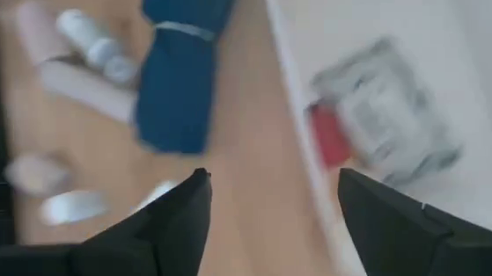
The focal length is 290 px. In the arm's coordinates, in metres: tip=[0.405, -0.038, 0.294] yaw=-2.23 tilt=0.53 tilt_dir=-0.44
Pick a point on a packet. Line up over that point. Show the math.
Packet: at (384, 119)
Where the gripper would land: (286, 182)
Error right in the image: about 0.137 m
Error up in the image: about 0.088 m
Image right, in the arm's axes = (cos(yaw), sin(yaw)) = (cos(-2.23), sin(-2.23)) = (-0.612, -0.790)
Image up, in the arm's axes = (-sin(yaw), cos(yaw)) = (0.790, -0.612)
Move = error right * image right + error up * image up = 0.137 * (-0.612, -0.790) + 0.088 * (0.790, -0.612) = (-0.014, -0.162) m
Goal = tip + move = (0.405, -0.038) + (-0.014, -0.162) = (0.391, -0.200) m
Length of the move = sqrt((-0.014)^2 + (-0.162)^2) = 0.163 m
Lined up already (within 0.02 m)? 0.163 >= 0.02, so no
